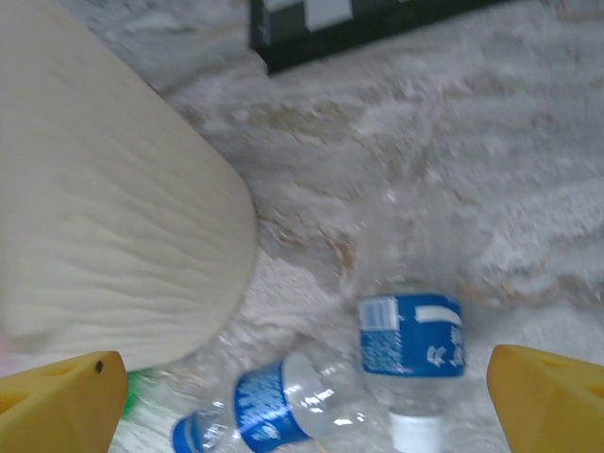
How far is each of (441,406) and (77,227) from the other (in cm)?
24.3

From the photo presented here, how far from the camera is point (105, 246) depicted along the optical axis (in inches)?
6.98

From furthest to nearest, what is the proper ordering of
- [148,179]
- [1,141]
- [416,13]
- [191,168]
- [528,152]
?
[416,13] → [528,152] → [191,168] → [148,179] → [1,141]

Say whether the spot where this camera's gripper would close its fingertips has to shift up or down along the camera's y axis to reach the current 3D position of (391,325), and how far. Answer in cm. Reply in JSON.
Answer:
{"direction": "down", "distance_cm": 2.1}

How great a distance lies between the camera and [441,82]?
0.310 m

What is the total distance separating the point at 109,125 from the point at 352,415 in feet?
0.794

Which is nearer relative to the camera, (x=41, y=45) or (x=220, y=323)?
(x=41, y=45)

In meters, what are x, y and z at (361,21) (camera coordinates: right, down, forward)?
(0.051, -0.178, 0.316)

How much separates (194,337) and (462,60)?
318 mm

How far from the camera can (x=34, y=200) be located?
0.460 ft

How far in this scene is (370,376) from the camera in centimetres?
26.8

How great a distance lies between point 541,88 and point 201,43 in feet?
1.172

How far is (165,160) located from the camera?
0.212 meters

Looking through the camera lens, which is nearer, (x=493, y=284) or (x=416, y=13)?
(x=493, y=284)

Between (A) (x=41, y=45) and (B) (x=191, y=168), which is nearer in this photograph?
(A) (x=41, y=45)

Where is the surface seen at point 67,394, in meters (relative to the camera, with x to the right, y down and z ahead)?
(-0.047, 0.033, 0.072)

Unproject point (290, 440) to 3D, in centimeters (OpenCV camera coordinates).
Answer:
(-0.8, 13.4, 23.0)

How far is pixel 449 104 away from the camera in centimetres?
30.2

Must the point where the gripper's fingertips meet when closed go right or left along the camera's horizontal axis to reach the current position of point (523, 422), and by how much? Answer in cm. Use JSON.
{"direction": "right", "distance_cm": 4.7}

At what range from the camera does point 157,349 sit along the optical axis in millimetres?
264

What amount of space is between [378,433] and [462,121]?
0.802 feet

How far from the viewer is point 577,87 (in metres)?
0.270

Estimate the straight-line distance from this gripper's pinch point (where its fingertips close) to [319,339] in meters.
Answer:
0.203

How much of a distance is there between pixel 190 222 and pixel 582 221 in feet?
0.855

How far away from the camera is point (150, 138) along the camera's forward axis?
7.93 inches

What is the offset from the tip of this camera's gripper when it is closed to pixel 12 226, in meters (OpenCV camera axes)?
(-0.109, -0.036, 0.042)

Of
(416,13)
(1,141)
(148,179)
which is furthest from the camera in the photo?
(416,13)
